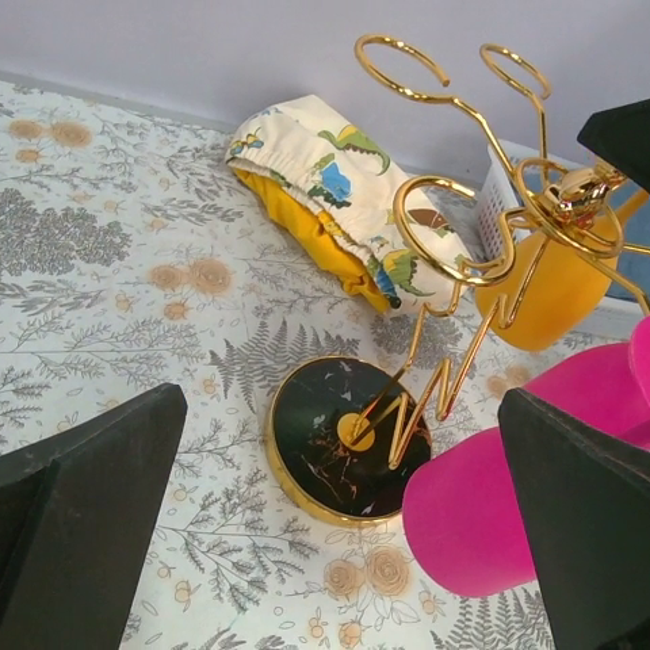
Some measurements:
the flower-printed table cover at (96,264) less than 80 centimeters from the end effector fingertips
Answer: yes
